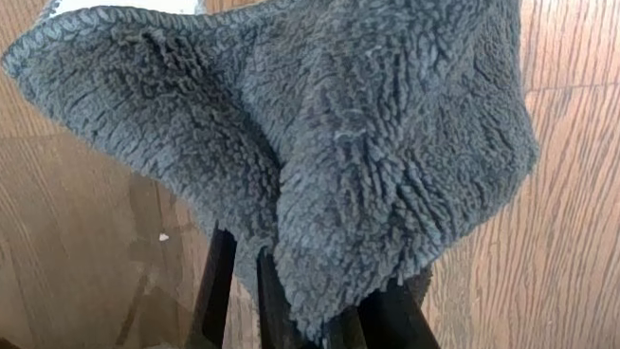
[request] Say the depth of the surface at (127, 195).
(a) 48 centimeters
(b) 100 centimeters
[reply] a
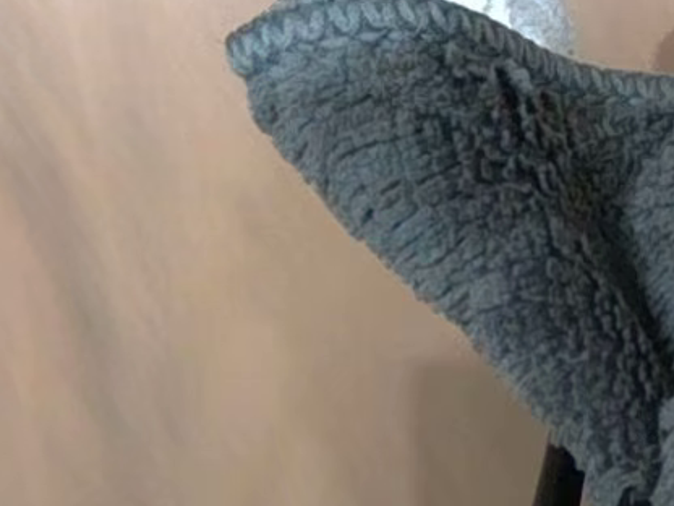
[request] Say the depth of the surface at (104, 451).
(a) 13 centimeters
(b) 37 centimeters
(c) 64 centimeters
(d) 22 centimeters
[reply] b
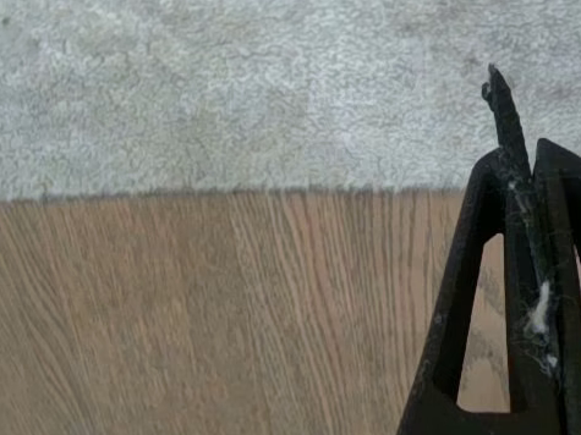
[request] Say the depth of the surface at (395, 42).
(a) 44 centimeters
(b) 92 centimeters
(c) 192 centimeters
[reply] a
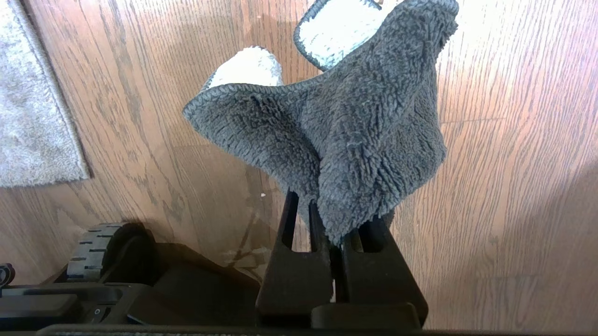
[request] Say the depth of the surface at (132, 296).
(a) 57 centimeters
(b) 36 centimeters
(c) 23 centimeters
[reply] b
